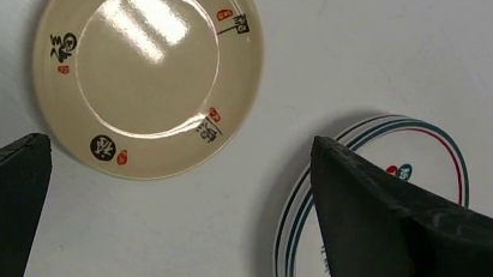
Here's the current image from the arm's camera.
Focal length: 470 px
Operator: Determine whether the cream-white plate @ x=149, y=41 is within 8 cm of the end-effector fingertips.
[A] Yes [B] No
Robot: B
